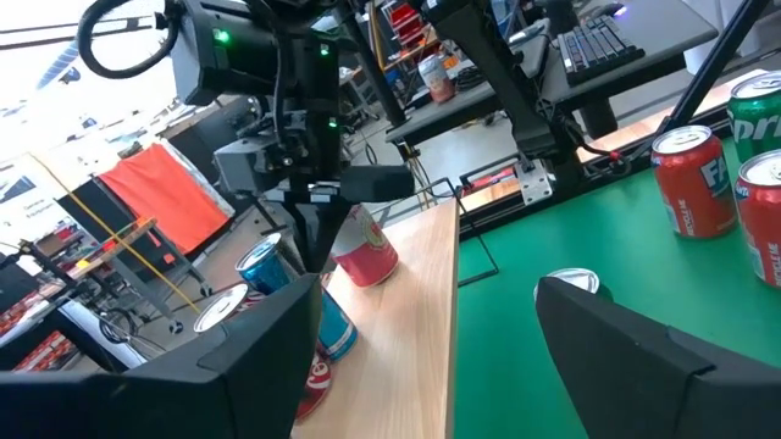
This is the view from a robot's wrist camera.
Distance from the fingertips to the tall blue can near (264,268): 28.1 centimetres.
To be level with the pink can near (364,254), the gripper must still advance 31.8 centimetres.
The fingertips would come level with the red can near (687,156) after a forward move of 31.8 centimetres.
Lining my fingers up with the red can near (687,156) takes a sideways move of 29.9 centimetres right.
To line up with the pink can near (364,254), the gripper must shift left.
